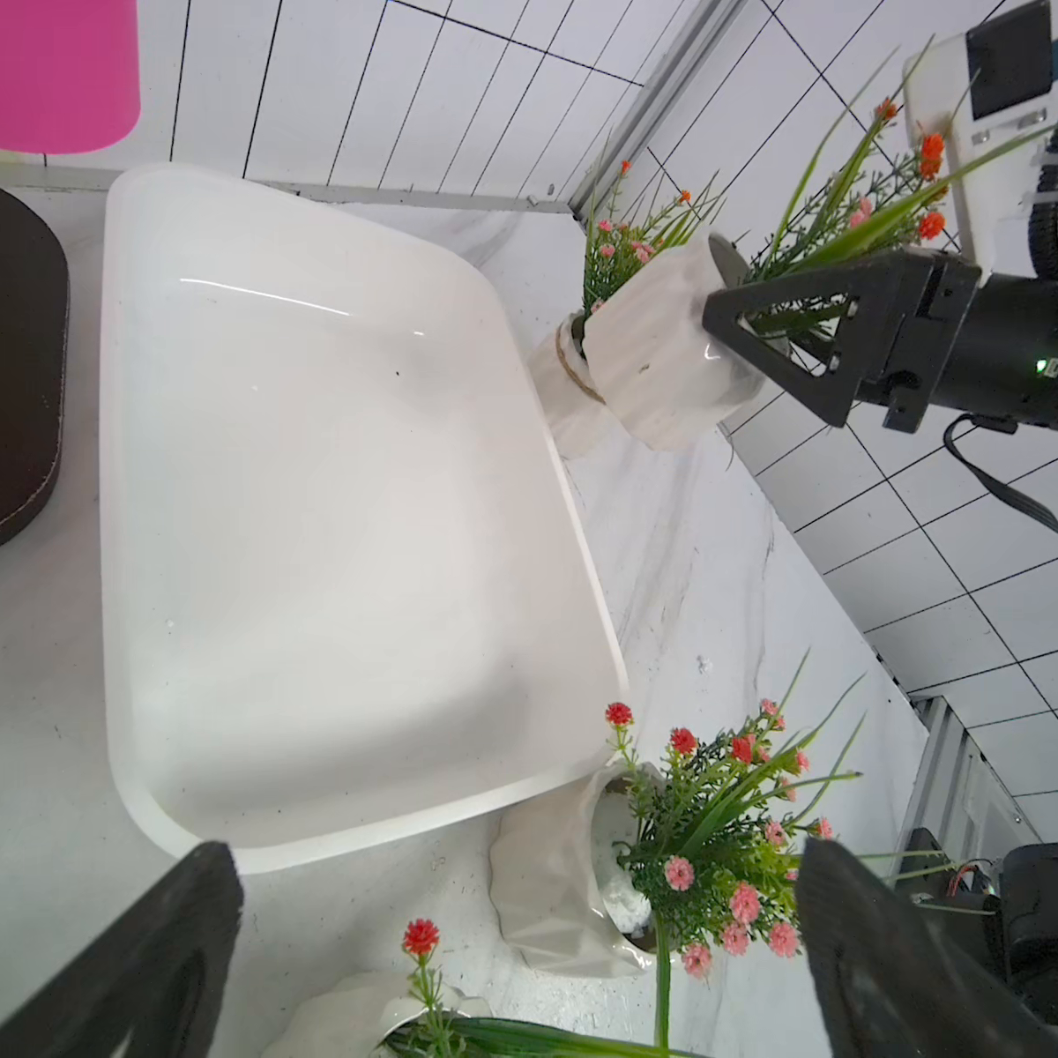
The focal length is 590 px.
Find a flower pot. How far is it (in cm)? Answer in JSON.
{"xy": [673, 383], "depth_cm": 31.1}
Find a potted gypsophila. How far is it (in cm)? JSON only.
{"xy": [591, 909], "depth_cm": 26.3}
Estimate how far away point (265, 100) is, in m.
0.444
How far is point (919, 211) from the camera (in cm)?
25.4
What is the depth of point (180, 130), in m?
0.425
